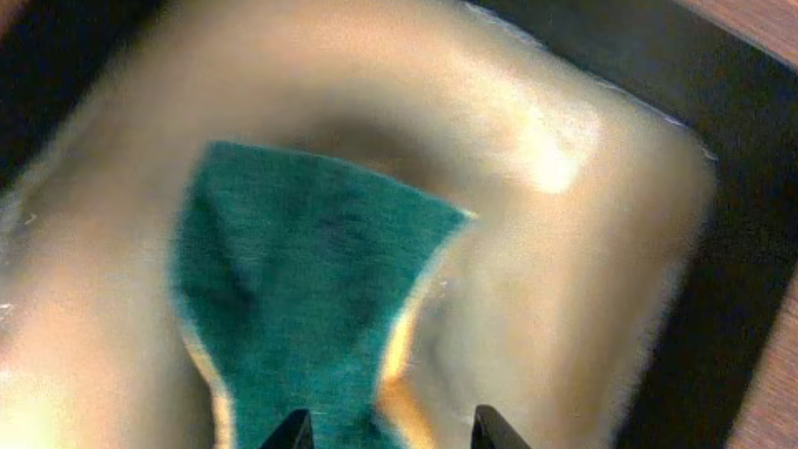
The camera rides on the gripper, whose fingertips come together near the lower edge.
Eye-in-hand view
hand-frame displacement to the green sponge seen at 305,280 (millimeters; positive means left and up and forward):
(20, 9, 39)
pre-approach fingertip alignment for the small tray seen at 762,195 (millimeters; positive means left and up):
(-103, 19)
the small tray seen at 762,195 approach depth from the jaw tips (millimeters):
71
